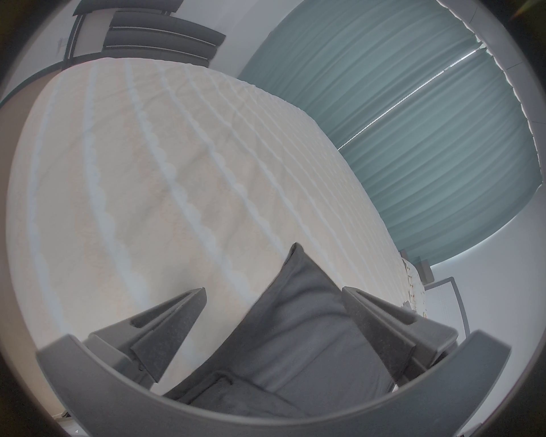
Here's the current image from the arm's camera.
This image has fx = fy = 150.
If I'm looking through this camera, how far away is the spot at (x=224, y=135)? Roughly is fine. 23 centimeters
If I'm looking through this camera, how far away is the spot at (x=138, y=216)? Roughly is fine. 11 centimeters
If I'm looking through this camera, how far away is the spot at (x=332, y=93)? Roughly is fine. 113 centimeters
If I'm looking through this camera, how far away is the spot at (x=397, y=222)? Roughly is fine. 129 centimeters
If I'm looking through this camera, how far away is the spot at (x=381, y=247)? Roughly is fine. 63 centimeters
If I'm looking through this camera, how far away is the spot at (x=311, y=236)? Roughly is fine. 26 centimeters
